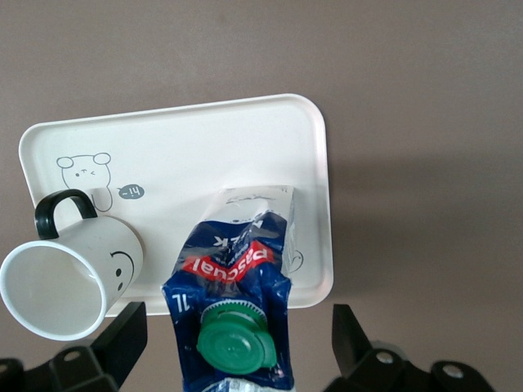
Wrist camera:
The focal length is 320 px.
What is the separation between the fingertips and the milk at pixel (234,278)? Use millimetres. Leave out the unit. 20
